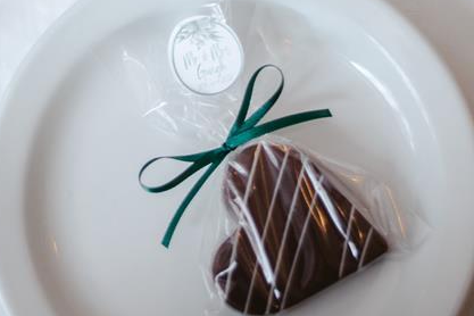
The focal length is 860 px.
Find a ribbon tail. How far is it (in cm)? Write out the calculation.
Location: (188, 202)
Edges: (161, 243), (221, 157)
Size in pixels = sqrt((221 - 161)**2 + (243 - 157)**2) = 105 px
Actual size ~ 4.7 cm
Distance = focal length * actual size / size in pixels = 860 * 4.7 / 105 = 38.5 cm
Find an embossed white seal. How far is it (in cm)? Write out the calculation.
Location: (206, 55)
Edges: (185, 19), (225, 89)
Size in pixels = sqrt((225 - 185)**2 + (89 - 19)**2) = 81 px
Actual size ~ 3.6 cm
Distance = focal length * actual size / size in pixels = 860 * 3.6 / 81 = 38.2 cm
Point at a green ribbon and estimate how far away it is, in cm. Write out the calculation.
Location: (227, 147)
Edges: (161, 240), (282, 90)
Size in pixels = sqrt((282 - 161)**2 + (240 - 90)**2) = 193 px
Actual size ~ 8.6 cm
Distance = focal length * actual size / size in pixels = 860 * 8.6 / 193 = 38.3 cm
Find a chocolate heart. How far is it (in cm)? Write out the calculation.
Location: (288, 231)
Edges: (283, 144), (290, 306)
Size in pixels = sqrt((290 - 283)**2 + (306 - 144)**2) = 162 px
Actual size ~ 6.9 cm
Distance = focal length * actual size / size in pixels = 860 * 6.9 / 162 = 36.6 cm
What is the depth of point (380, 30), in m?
0.39
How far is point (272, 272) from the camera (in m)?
0.37
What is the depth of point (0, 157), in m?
0.39
